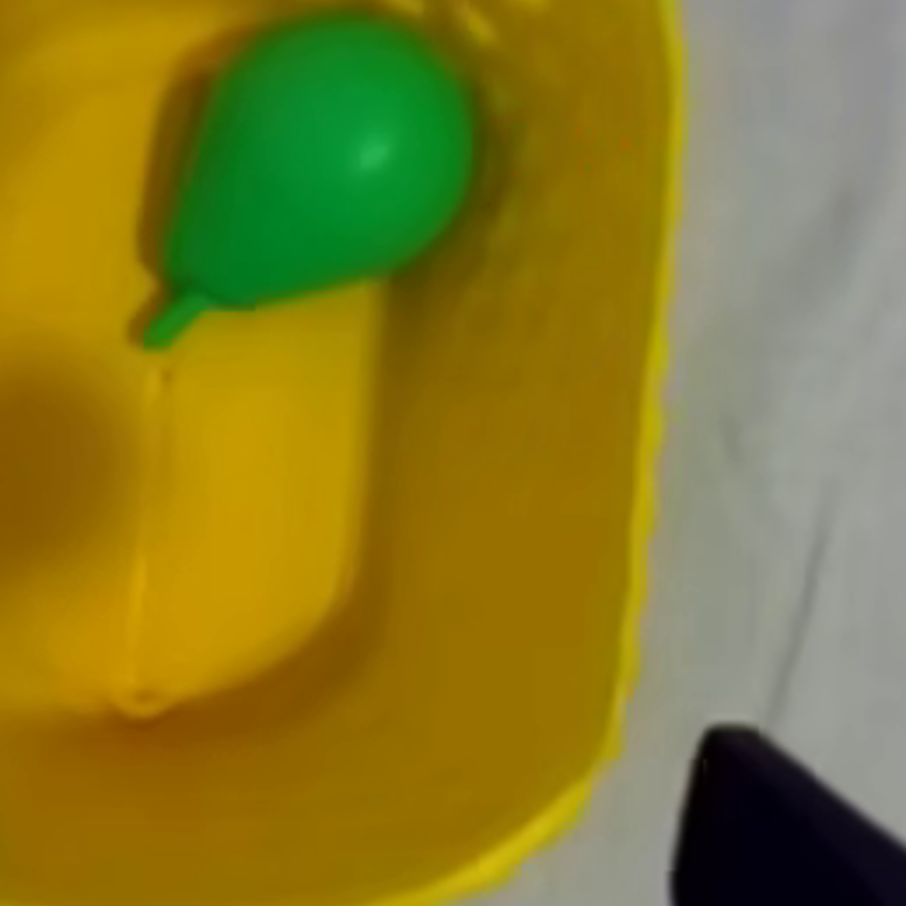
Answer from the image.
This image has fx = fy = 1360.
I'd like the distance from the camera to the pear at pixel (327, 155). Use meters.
~0.291 meters
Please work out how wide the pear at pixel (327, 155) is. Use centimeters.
~7.2 centimeters
